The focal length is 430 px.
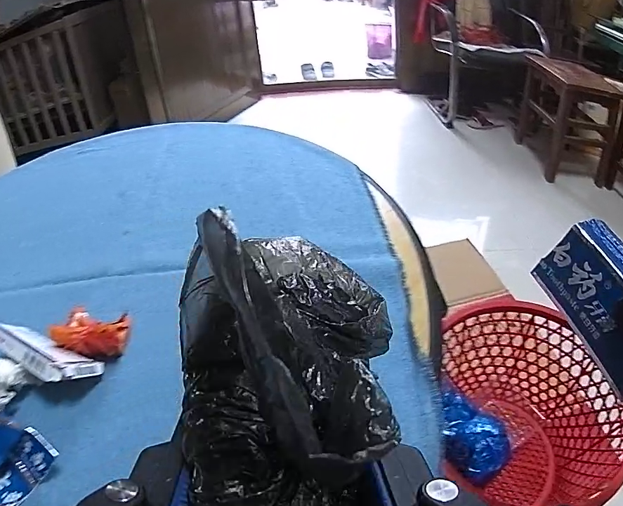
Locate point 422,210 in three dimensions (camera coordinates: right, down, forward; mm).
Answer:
(416, -165, 1580)

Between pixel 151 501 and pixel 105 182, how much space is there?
2.003 ft

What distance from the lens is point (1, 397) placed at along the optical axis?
26.7 cm

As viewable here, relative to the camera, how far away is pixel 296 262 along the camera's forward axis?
109mm

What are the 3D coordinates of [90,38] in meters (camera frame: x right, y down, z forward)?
(-1.069, -1.121, 1.777)

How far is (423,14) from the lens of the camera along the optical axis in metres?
2.114

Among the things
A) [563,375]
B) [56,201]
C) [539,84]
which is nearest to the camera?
[563,375]

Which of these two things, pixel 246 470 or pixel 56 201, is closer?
pixel 246 470

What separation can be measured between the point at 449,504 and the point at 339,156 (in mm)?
551

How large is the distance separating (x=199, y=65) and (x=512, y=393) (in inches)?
83.01

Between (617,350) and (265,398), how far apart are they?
17.7 cm

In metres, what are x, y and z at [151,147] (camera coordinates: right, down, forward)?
(-0.262, -0.180, 0.670)

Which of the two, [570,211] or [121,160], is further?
[570,211]

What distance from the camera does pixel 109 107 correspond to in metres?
2.046

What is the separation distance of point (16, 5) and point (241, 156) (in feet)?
8.745

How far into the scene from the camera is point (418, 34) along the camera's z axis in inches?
87.72

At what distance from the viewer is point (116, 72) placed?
6.698ft

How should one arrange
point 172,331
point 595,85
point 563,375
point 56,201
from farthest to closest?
point 595,85 > point 56,201 > point 563,375 > point 172,331

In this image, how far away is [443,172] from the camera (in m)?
1.805

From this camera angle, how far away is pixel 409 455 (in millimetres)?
91

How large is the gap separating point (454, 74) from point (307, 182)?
69.39 inches

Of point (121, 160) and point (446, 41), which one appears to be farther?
point (446, 41)

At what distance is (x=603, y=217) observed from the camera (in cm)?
151.3
